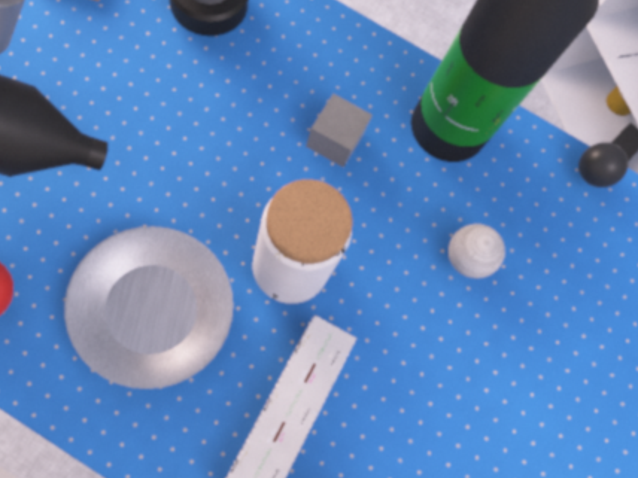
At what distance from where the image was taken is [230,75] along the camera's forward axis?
0.771 metres

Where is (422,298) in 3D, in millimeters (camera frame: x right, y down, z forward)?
(107, 62, 720)

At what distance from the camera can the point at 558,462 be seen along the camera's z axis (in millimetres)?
687

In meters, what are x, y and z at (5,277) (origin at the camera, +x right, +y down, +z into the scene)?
(-0.290, 0.036, 0.619)

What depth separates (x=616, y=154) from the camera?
75.3 centimetres

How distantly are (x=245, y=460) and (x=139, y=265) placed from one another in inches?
8.64

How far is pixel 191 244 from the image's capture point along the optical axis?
0.681 meters

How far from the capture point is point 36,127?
599mm

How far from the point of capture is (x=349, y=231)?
1.884 feet

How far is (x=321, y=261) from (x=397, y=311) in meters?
0.171

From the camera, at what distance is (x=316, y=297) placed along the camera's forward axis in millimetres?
703

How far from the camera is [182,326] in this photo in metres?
0.668

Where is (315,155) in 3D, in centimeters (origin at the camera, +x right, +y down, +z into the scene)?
(-0.4, -9.0, 75.5)

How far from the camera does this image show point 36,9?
2.496ft
